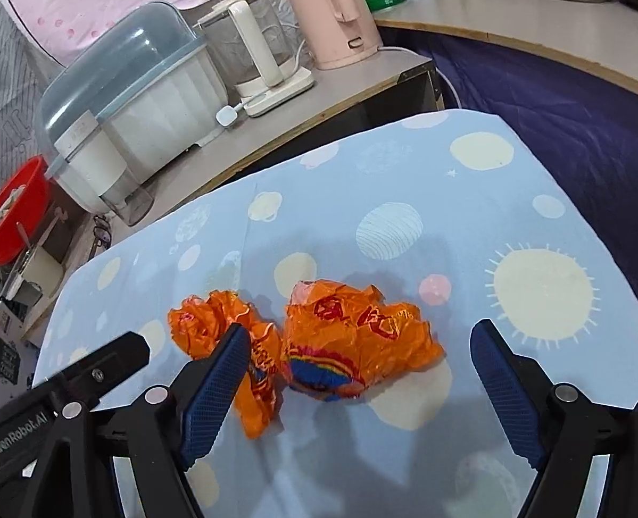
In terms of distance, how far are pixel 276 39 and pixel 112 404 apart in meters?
0.605

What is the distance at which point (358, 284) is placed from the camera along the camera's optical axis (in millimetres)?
204

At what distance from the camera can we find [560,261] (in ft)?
0.514

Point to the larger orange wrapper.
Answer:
(359, 342)

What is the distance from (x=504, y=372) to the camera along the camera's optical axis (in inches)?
3.14

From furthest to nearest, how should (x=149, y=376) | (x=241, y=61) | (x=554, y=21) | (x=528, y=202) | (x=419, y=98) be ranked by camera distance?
1. (x=241, y=61)
2. (x=419, y=98)
3. (x=554, y=21)
4. (x=149, y=376)
5. (x=528, y=202)

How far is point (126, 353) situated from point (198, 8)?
74.5 cm

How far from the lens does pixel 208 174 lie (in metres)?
0.482

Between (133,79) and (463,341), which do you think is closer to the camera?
(463,341)

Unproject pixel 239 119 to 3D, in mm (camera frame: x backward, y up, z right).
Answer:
(-576, 260, -157)

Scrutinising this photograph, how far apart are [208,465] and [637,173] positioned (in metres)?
0.551

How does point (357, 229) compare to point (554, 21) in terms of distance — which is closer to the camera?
point (357, 229)

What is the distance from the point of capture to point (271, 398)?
0.573 feet

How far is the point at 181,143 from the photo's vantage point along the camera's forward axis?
0.544 meters

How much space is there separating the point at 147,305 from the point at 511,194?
12.92 inches

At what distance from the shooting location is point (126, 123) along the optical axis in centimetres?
46.1

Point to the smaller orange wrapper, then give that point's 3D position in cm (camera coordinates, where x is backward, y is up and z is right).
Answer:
(210, 326), at (-18.6, -4.0, -6.5)

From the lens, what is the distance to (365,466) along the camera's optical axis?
0.141m

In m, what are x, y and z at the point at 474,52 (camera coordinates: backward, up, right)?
(-0.434, 0.351, 0.254)
